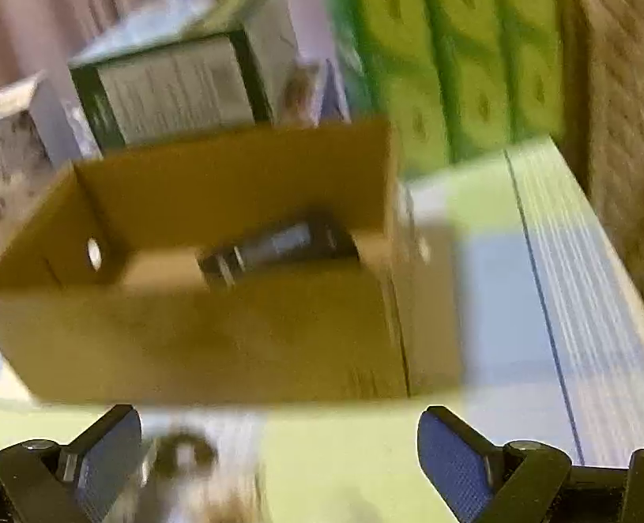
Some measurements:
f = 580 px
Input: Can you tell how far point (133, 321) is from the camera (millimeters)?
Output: around 390 millimeters
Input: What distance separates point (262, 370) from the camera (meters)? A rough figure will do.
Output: around 0.41 meters
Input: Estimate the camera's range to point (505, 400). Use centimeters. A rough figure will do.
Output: around 40 centimeters
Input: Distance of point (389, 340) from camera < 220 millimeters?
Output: no
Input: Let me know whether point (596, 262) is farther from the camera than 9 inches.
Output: yes
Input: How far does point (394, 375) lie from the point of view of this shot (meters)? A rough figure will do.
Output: around 0.40 meters
